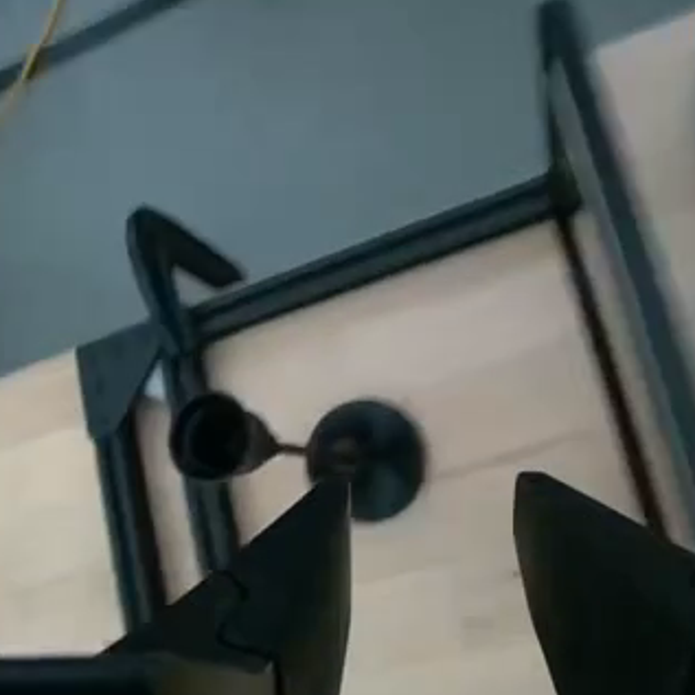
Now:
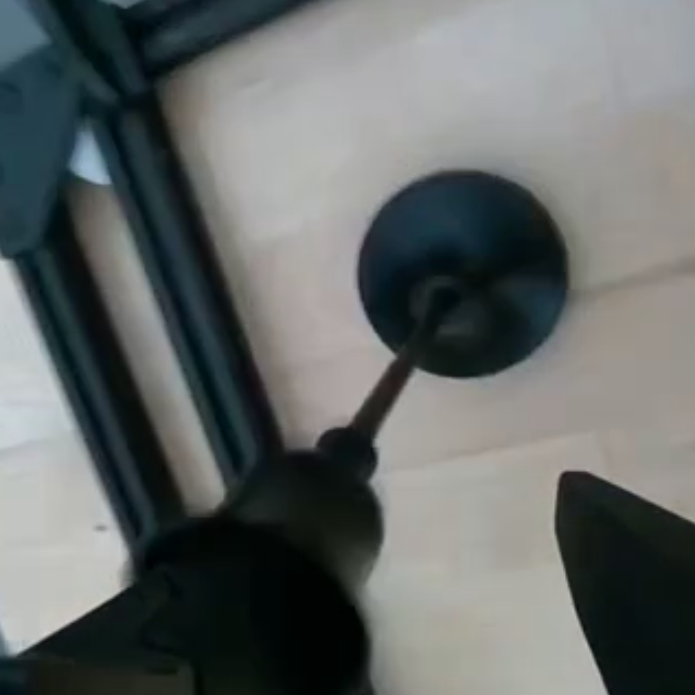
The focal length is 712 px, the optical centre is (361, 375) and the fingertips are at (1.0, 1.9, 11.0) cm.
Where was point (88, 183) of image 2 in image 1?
[151, 399]
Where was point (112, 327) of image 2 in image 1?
[147, 488]
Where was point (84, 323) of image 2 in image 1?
[130, 483]
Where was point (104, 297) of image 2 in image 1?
[146, 470]
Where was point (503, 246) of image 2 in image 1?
[389, 443]
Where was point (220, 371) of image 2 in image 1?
[213, 519]
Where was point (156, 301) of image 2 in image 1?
[179, 472]
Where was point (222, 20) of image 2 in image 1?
[246, 315]
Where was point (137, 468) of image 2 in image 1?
[146, 585]
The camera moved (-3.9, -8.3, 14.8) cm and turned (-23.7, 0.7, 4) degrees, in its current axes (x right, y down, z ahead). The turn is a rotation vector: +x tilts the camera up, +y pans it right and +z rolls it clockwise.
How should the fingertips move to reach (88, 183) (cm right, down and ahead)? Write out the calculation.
In image 1: (151, 399)
Lens distortion: small
Without the rotation = (151, 399) rotated by (23.7, -0.7, -4) degrees = (117, 107)
Disparity in y = 107 − 183 = -76 px
Pixels from centre = 107 − 375 = -268 px
Depth = (focal length × move down − pixels from centre × move ahead) ÷ disparity = (712 × (-8.3) − (-268) × 14.8) ÷ (-76) = (-5909.6 − (-3966.4)) ÷ (-76) = -1943.2 ÷ (-76) = 25.6 cm
Right of the camera = (x − centre x) × depth ÷ focal length = (88 − 361) × 25.6 ÷ 712 = -9.8 cm
Down from the camera = (y − centre y) × depth ÷ focal length = (183 − 375) × 25.6 ÷ 712 = -6.9 cm
From the fingertips = (right, down, depth) − fingertips = (-9.8, -6.9, 25.6) − (1.0, 1.9, 11.0) = (-10.8, -8.8, 14.6) cm
Between the fingers? no
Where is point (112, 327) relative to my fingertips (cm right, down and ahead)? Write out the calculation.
In image 1: (147, 488)
Lens distortion: small
Without the rotation = (147, 488) rotated by (23.7, -0.7, -4) degrees = (132, 204)
Disparity in y = 204 − 327 = -123 px
Pixels from centre = 204 − 375 = -171 px
Depth = (focal length × move down − pixels from centre × move ahead) ÷ disparity = (712 × (-8.3) − (-171) × 14.8) ÷ (-123) = (-5909.6 − (-2530.8)) ÷ (-123) = -3378.8 ÷ (-123) = 27.5 cm
Right of the camera = (x − centre x) × depth ÷ focal length = (112 − 361) × 27.5 ÷ 712 = -9.6 cm
Down from the camera = (y − centre y) × depth ÷ focal length = (327 − 375) × 27.5 ÷ 712 = -1.9 cm
From the fingertips = (right, down, depth) − fingertips = (-9.6, -1.9, 27.5) − (1.0, 1.9, 11.0) = (-10.6, -3.8, 16.5) cm
Between the fingers? no
